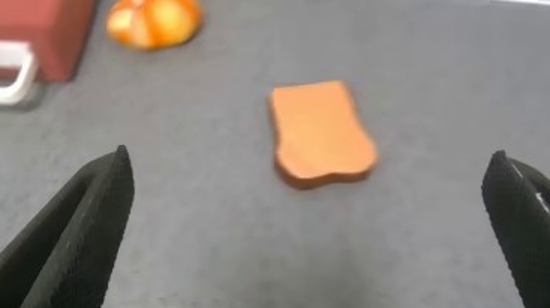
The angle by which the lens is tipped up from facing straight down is 35 deg.
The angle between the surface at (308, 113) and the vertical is 90 deg.
